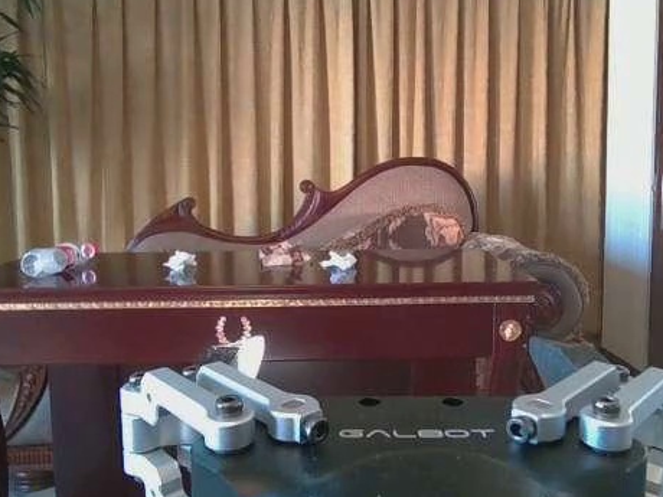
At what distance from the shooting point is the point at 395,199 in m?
2.619

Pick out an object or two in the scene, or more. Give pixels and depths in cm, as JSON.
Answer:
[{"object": "table", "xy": [234, 298], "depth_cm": 110.3}]

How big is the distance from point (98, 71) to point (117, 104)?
204mm

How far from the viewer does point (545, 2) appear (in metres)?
3.123

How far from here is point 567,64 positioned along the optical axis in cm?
317.5

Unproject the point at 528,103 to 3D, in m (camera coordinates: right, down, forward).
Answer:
(1.155, -0.856, 3.202)

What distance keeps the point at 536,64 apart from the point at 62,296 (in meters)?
2.908

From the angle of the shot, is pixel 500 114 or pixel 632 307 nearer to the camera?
pixel 632 307

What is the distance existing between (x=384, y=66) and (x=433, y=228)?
1211mm

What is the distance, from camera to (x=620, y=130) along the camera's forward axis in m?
2.653

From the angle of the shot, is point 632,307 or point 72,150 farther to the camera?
point 72,150

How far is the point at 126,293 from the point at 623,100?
2.501m

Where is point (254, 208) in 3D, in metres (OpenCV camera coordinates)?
(-0.433, -0.233, 3.241)

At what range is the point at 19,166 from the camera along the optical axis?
3.213 m

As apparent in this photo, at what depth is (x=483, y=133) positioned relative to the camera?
322.0 cm

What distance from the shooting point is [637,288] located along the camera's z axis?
251.5 centimetres

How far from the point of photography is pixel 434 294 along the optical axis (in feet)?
3.599

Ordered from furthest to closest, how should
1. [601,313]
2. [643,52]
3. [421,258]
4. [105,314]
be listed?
[601,313]
[643,52]
[421,258]
[105,314]
